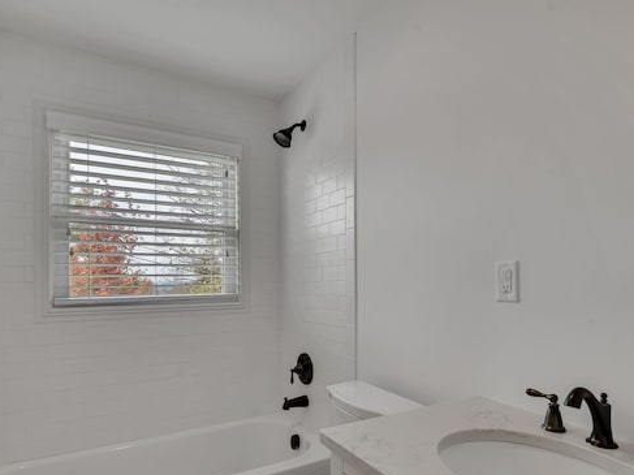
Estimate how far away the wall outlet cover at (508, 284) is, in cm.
127.9
